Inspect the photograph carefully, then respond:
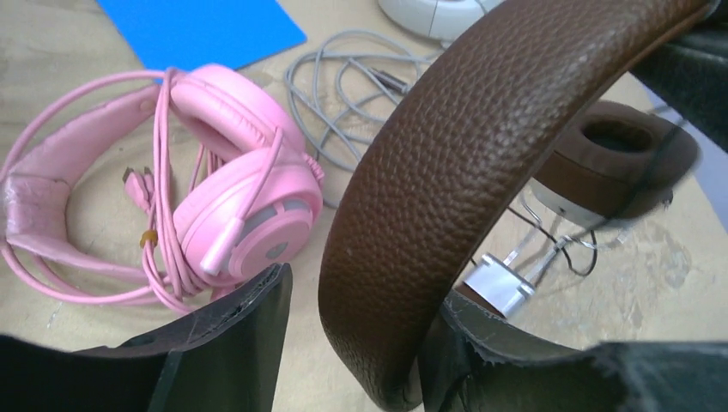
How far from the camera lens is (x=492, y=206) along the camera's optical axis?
0.258ft

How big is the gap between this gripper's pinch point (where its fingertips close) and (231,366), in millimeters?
68

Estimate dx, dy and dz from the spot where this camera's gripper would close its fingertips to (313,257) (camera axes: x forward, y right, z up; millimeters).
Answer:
(161, -39, -15)

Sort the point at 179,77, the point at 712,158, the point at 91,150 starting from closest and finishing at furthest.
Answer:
1. the point at 179,77
2. the point at 91,150
3. the point at 712,158

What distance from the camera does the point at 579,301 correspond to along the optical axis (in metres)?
0.345

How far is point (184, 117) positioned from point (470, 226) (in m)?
0.239

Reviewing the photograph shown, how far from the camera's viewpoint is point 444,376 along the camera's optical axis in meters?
0.087

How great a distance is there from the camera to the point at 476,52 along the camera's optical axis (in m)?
0.081

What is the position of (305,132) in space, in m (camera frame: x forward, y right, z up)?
(0.353, -0.062, 0.074)

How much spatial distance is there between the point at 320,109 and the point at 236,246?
0.200 meters

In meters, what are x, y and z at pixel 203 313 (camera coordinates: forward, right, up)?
(0.091, -0.042, -0.026)

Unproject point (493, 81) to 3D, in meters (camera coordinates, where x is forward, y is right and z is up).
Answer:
(0.077, 0.026, 0.027)

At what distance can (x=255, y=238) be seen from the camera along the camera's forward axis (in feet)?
0.722

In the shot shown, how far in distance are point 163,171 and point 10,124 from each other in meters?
0.193

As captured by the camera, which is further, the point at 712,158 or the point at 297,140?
the point at 712,158

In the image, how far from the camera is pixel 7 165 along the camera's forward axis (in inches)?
9.96

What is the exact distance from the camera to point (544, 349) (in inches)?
2.61

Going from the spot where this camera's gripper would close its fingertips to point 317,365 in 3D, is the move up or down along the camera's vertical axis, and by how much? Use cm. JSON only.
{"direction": "down", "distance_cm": 9.2}

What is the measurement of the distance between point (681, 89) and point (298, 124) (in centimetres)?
31.3

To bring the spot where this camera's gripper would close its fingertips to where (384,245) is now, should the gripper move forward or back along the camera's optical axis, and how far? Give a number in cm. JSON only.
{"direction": "back", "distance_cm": 6.0}

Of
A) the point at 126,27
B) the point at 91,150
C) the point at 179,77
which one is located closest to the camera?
the point at 179,77

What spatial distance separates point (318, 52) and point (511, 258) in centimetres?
28.6

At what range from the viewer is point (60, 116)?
0.311 m

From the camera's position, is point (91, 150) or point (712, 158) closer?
point (91, 150)

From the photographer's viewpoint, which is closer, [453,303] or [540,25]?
[540,25]

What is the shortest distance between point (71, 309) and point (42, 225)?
0.203 feet

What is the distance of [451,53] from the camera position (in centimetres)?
8.6
